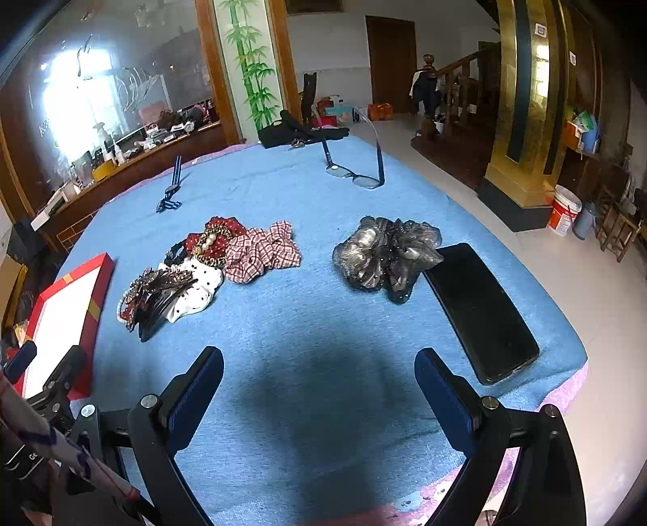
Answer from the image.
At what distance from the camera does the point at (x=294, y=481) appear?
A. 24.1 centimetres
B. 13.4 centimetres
B

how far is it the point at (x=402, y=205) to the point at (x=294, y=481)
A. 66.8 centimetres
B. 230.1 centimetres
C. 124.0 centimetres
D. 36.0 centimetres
D

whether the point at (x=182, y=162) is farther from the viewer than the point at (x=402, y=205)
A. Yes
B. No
A

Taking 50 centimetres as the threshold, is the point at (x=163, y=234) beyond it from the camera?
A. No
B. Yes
A

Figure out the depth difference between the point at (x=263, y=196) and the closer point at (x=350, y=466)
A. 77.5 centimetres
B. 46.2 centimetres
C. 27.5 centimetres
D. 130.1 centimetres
C

